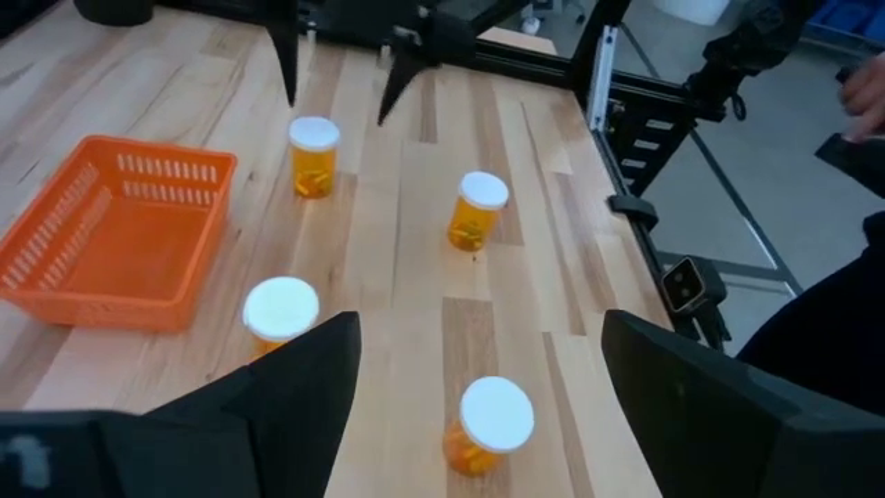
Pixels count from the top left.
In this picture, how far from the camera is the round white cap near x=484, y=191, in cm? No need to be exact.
40 cm.
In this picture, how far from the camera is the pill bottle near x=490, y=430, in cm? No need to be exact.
26 cm.
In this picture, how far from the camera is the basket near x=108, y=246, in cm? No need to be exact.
35 cm.
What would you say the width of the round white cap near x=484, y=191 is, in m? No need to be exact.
0.04 m.
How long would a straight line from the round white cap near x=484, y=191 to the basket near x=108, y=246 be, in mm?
308 mm.
